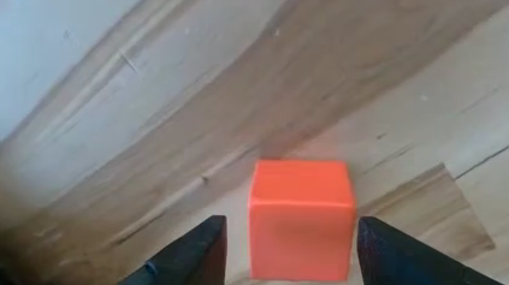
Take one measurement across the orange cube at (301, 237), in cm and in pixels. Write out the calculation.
Physical span ≈ 4.0 cm
Opposite edges: (300, 281), (303, 161)
Span in the image = √((303 − 300)² + (281 − 161)²) = 120 px
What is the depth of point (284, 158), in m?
0.145
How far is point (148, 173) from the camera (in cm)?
15.4
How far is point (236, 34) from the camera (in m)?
0.126
